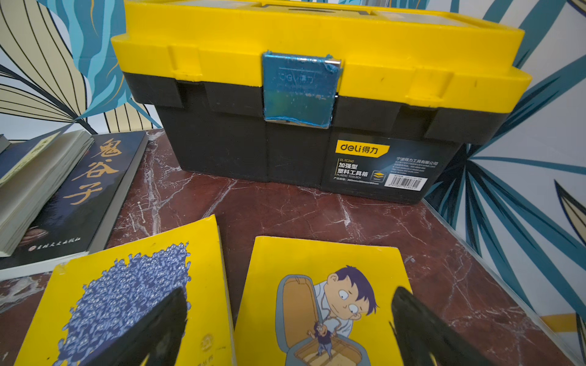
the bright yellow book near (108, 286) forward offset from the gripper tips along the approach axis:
5.5 cm
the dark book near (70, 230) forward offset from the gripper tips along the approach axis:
9.9 cm
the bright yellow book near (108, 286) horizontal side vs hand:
Left
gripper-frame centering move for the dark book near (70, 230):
21.9 cm left, 4.7 cm down
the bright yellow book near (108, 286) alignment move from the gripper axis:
15.3 cm left, 6.6 cm down
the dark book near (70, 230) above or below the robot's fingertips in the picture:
Above
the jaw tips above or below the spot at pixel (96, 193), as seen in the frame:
Below
